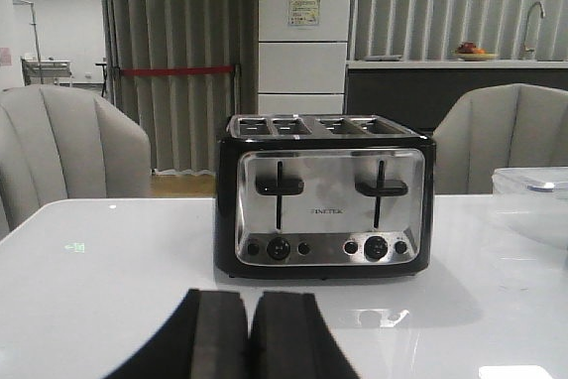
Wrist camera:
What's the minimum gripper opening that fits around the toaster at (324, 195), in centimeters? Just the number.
24.9
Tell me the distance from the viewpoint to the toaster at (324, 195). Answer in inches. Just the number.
22.0
